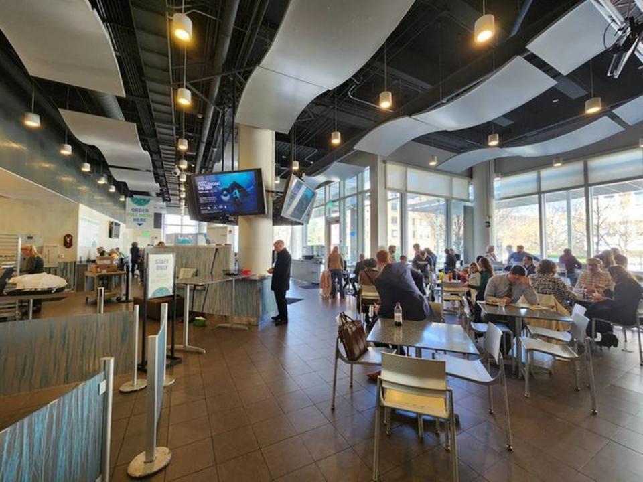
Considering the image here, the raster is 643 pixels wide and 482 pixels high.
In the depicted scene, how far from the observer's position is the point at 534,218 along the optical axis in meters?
9.50

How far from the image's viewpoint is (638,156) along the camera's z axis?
7.27 m

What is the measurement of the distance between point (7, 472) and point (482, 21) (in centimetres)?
474

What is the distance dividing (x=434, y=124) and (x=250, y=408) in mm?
6322

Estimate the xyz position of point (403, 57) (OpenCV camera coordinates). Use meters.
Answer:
(1.70, -3.82, 5.73)

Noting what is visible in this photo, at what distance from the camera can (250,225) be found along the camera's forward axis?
5902 mm

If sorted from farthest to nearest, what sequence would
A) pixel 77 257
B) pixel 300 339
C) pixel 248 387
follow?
pixel 77 257 → pixel 300 339 → pixel 248 387

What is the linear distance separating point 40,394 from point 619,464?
17.0ft

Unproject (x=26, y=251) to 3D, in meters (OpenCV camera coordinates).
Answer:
(-7.04, 0.25, 6.59)

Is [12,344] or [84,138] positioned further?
[84,138]

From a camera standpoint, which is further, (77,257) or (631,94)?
(77,257)

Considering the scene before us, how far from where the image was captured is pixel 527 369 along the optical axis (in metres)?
2.78

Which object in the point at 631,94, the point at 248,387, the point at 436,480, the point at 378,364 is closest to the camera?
the point at 436,480

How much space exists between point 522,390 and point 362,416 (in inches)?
72.1

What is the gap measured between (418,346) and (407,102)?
21.2 ft

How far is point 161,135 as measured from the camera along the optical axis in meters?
7.54

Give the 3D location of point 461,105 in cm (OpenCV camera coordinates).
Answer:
(265, -257, 523)

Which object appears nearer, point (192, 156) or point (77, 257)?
point (77, 257)

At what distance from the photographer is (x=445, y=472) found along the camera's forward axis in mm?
1857

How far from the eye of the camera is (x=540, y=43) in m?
3.73

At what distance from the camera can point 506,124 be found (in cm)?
847

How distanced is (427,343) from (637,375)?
127 inches

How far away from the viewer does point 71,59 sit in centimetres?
378
